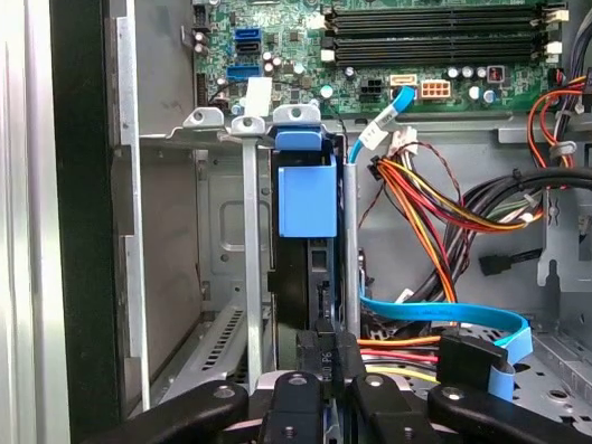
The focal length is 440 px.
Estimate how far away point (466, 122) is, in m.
0.305
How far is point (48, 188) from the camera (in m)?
0.334
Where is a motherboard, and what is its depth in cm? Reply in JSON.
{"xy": [350, 5], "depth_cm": 29.7}
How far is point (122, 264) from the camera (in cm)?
15.7
